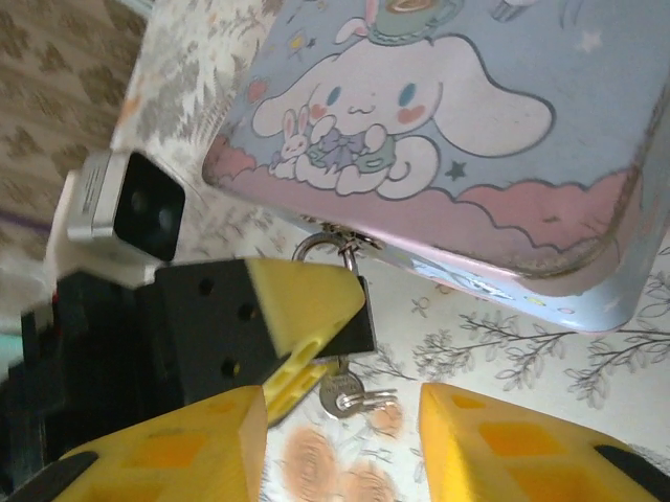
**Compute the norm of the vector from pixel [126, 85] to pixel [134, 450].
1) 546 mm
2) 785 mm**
2)

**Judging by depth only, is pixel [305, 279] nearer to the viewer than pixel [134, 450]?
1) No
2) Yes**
1)

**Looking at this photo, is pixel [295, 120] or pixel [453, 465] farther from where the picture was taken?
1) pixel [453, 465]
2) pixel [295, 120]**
2)

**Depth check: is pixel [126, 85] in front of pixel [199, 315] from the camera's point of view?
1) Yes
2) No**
2)

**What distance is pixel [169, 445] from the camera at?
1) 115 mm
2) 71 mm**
2)

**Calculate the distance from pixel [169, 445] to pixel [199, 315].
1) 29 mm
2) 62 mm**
2)

